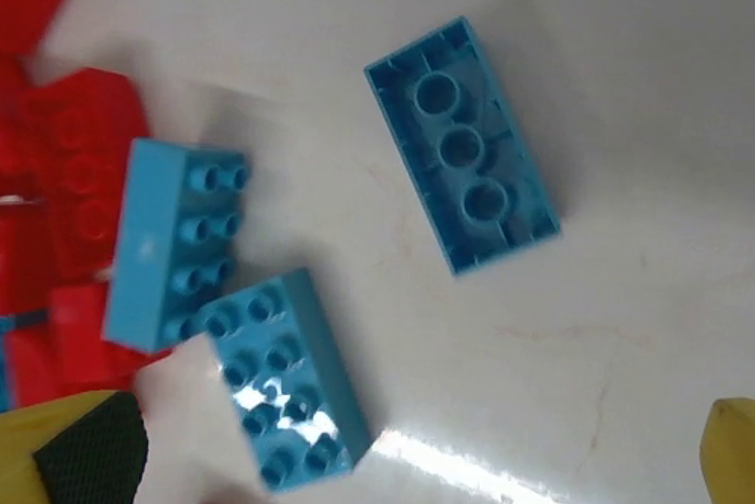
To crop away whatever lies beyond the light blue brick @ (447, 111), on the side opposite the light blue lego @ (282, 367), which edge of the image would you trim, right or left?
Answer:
right
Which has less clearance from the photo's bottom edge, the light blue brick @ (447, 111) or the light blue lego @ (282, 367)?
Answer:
the light blue lego
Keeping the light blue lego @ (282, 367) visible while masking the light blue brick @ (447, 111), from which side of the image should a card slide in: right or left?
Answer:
right
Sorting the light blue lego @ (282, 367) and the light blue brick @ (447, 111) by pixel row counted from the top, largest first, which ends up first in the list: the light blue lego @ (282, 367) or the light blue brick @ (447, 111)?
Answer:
the light blue lego
